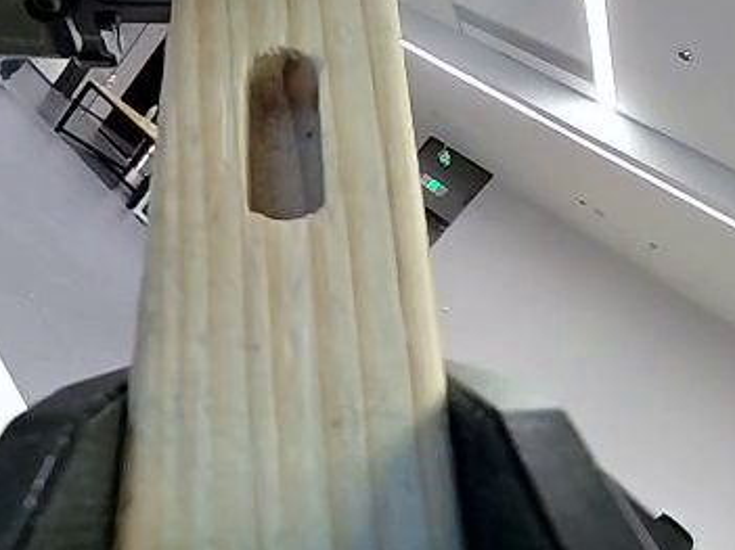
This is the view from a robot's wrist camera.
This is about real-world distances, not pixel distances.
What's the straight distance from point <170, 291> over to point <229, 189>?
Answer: 0.7 inches
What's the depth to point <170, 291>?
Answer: 3.4 inches
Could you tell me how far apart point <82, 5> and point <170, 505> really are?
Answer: 4.8 inches
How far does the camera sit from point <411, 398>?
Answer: 3.2 inches
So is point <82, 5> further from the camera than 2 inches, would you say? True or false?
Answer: true
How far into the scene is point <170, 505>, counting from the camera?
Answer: 2.9 inches
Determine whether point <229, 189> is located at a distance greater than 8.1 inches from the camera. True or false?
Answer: false
